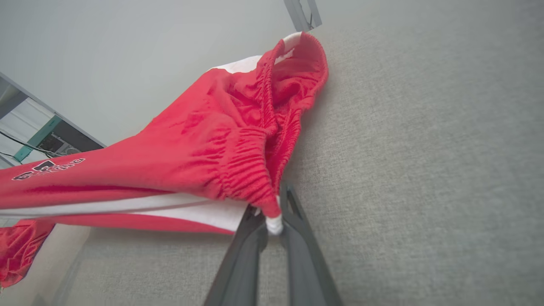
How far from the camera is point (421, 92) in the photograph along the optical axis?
0.450 ft

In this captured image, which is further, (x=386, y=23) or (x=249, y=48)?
(x=249, y=48)

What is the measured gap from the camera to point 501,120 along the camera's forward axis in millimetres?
102

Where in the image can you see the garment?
[212, 140]

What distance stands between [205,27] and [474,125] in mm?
671

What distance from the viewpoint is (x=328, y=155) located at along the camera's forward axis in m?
0.143

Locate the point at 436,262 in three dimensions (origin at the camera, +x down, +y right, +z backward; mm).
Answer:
(39, 69, -85)

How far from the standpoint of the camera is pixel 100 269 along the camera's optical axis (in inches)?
7.92

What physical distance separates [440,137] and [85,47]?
919 mm

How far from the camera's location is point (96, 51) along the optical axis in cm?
63.2

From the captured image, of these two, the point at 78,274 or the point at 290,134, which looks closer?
the point at 290,134

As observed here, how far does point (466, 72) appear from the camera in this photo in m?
0.129

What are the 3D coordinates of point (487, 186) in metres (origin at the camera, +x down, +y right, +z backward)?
(0.007, 0.098, -0.090)

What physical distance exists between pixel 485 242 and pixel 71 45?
0.983 m

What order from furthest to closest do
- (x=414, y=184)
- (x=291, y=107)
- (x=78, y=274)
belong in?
(x=78, y=274), (x=291, y=107), (x=414, y=184)

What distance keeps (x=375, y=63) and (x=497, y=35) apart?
83 mm

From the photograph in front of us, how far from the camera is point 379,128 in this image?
0.135 m

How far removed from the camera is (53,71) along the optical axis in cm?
67.8
